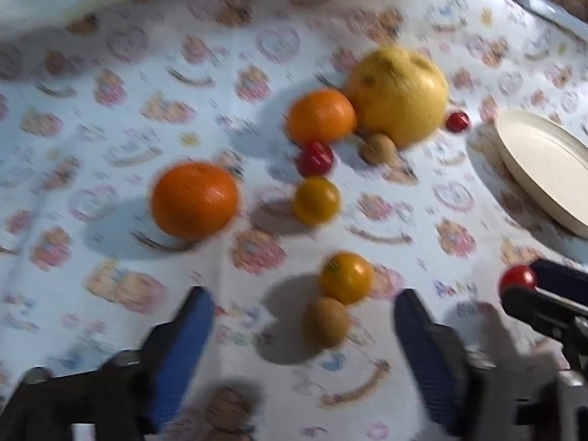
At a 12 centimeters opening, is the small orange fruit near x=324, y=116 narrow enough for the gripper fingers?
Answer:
Yep.
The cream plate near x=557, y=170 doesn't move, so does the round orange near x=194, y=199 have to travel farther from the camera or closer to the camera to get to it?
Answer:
Farther.
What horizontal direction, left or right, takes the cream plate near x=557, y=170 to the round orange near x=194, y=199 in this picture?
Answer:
Left.
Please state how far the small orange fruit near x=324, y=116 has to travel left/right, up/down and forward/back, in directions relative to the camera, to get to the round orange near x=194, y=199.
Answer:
Left by 7 centimeters, down by 6 centimeters, back by 6 centimeters.
